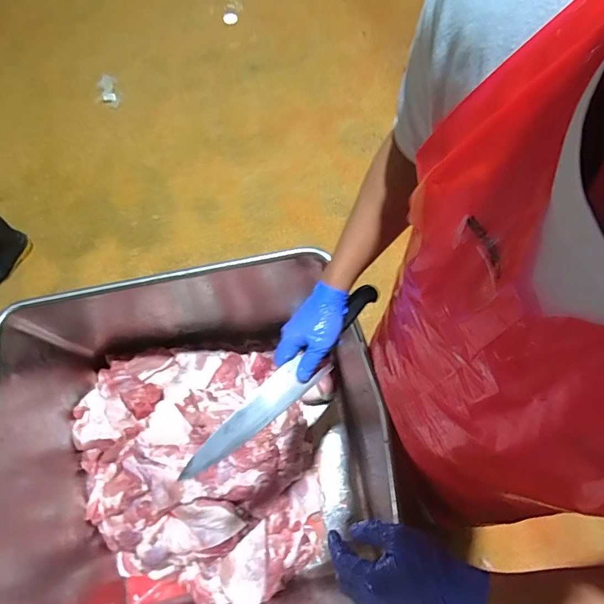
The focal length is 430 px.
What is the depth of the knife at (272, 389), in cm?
58.4
